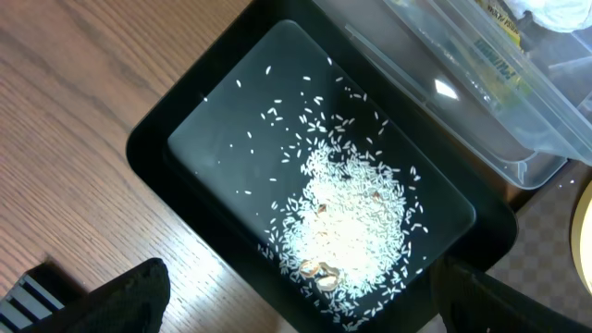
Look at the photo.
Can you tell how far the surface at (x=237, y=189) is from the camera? 27.2 cm
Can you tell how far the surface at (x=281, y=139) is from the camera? 26.6 cm
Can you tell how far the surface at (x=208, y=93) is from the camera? 26.4 cm
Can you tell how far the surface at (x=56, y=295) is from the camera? 27.4 cm
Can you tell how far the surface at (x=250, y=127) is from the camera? 26.6 cm
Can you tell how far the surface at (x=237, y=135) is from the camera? 26.7 cm
